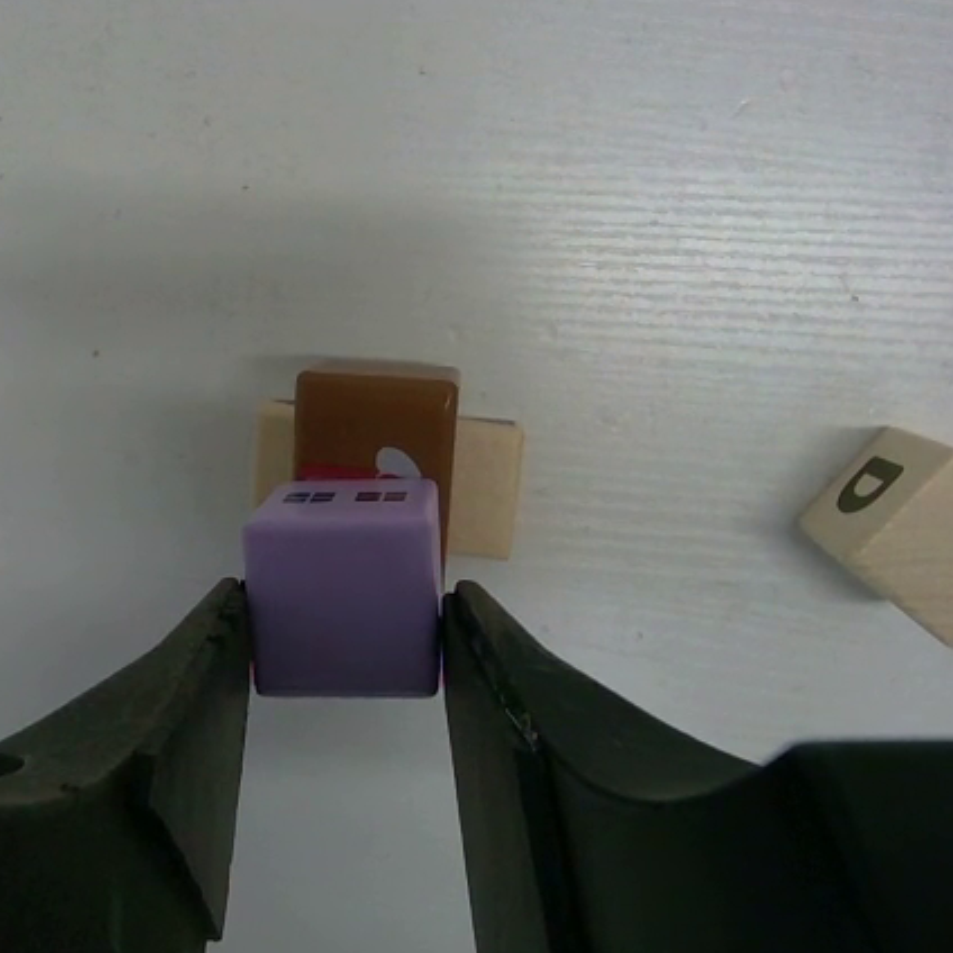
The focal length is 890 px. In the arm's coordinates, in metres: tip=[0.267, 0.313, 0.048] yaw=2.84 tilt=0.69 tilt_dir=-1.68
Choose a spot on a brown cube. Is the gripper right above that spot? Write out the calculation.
Brown cube: pixel (376, 414)
Going straight down, the gripper lands at: (344, 598)
Gap right in the image ≈ 0.002 m
Gap up in the image ≈ 0.029 m
Image right, in the arm's axes = (cos(yaw), sin(yaw)) = (cos(2.84), sin(2.84)) = (-0.955, 0.297)
Image up, in the arm's axes = (-sin(yaw), cos(yaw)) = (-0.297, -0.955)
Move = gap right * image right + gap up * image up = 0.002 * (-0.955, 0.297) + 0.029 * (-0.297, -0.955) = (-0.011, -0.027) m
Target = tip + move = (0.267, 0.313) + (-0.011, -0.027) = (0.256, 0.286) m
Length of the move = sqrt((-0.011)^2 + (-0.027)^2) = 0.029 m
Lined up (within 0.02 m)? 0.029 >= 0.02, so no
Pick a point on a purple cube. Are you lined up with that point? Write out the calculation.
Purple cube: pixel (342, 585)
Going straight down, the gripper lands at: (344, 598)
Gap right in the image ≈ 0.001 m
Gap up in the image ≈ 0.006 m
Image right, in the arm's axes = (cos(yaw), sin(yaw)) = (cos(2.84), sin(2.84)) = (-0.955, 0.297)
Image up, in the arm's axes = (-sin(yaw), cos(yaw)) = (-0.297, -0.955)
Move = gap right * image right + gap up * image up = 0.001 * (-0.955, 0.297) + 0.006 * (-0.297, -0.955) = (-0.003, -0.005) m
Target = tip + move = (0.267, 0.313) + (-0.003, -0.005) = (0.264, 0.308) m
Length of the move = sqrt((-0.003)^2 + (-0.005)^2) = 0.006 m
Lined up (within 0.02 m)? 0.006 < 0.02, so yes
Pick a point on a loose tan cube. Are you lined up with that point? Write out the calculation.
Loose tan cube: pixel (929, 533)
Going straight down, the gripper lands at: (344, 598)
Gap right in the image ≈ 0.107 m
Gap up in the image ≈ 0.005 m
Image right, in the arm's axes = (cos(yaw), sin(yaw)) = (cos(2.84), sin(2.84)) = (-0.955, 0.297)
Image up, in the arm's axes = (-sin(yaw), cos(yaw)) = (-0.297, -0.955)
Move = gap right * image right + gap up * image up = 0.107 * (-0.955, 0.297) + 0.005 * (-0.297, -0.955) = (-0.104, 0.027) m
Target = tip + move = (0.267, 0.313) + (-0.104, 0.027) = (0.163, 0.340) m
Length of the move = sqrt((-0.104)^2 + 0.027^2) = 0.107 m
Lined up (within 0.02 m)? 0.107 >= 0.02, so no
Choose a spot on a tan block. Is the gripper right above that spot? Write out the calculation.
Tan block: pixel (493, 484)
Going straight down, the gripper lands at: (344, 598)
Gap right in the image ≈ 0.024 m
Gap up in the image ≈ 0.011 m
Image right, in the arm's axes = (cos(yaw), sin(yaw)) = (cos(2.84), sin(2.84)) = (-0.955, 0.297)
Image up, in the arm's axes = (-sin(yaw), cos(yaw)) = (-0.297, -0.955)
Move = gap right * image right + gap up * image up = 0.024 * (-0.955, 0.297) + 0.011 * (-0.297, -0.955) = (-0.026, -0.003) m
Target = tip + move = (0.267, 0.313) + (-0.026, -0.003) = (0.241, 0.310) m
Length of the move = sqrt((-0.026)^2 + (-0.003)^2) = 0.026 m
Lined up (within 0.02 m)? 0.026 >= 0.02, so no
